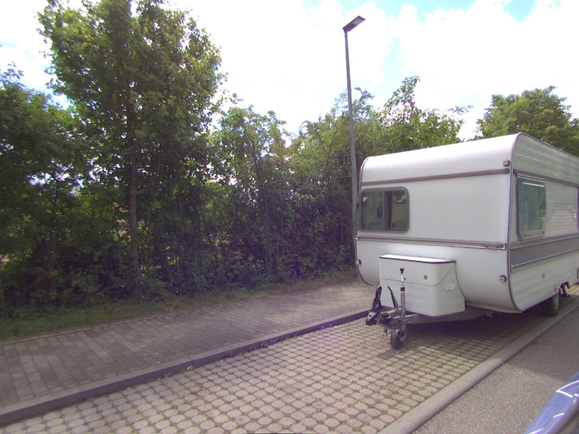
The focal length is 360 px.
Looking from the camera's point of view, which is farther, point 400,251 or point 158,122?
point 158,122

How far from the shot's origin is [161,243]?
800 cm

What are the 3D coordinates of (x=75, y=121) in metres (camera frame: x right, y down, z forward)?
(-3.71, -1.60, 6.12)

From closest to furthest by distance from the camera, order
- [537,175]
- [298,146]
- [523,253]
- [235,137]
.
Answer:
[523,253] → [537,175] → [235,137] → [298,146]

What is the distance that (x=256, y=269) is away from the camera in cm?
766

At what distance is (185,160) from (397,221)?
13.8 feet

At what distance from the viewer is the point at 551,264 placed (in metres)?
4.95

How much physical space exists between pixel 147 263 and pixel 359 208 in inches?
168

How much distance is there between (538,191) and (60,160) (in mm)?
7102

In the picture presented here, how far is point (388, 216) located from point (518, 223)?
1.65m

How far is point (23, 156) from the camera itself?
5383 mm

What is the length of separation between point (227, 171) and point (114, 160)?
2096 millimetres

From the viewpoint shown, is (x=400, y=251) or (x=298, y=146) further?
(x=298, y=146)

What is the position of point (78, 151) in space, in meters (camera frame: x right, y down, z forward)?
(-3.67, -1.09, 6.13)

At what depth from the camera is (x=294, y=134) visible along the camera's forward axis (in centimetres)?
867

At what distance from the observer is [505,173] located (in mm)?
4159

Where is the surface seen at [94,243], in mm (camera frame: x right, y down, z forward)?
(-3293, 434, 5998)

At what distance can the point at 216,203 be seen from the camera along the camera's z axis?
23.5 feet

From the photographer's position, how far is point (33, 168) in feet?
15.4

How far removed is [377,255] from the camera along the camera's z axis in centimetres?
532

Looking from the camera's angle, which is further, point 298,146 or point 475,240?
point 298,146

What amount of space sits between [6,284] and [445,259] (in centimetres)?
612

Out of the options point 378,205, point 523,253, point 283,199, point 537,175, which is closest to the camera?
point 523,253
